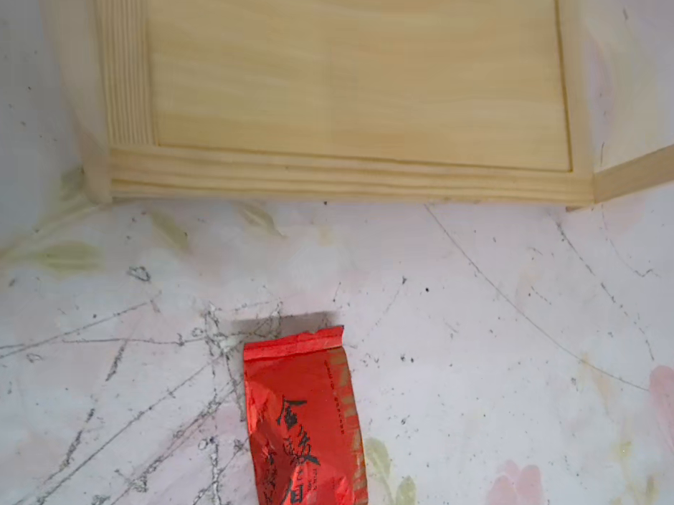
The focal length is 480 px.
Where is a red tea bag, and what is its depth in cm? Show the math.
Position in the image: (302, 412)
Edges: (252, 457), (361, 438)
Size in pixels = √((361 − 252)² + (457 − 438)²) = 111 px
True size ≈ 5.5 cm
Depth = focal length × true size ÷ size in pixels = 480 × 5.5 ÷ 111 = 23.8 cm
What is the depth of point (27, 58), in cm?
20.7
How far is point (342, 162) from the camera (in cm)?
24.6
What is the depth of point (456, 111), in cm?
28.2
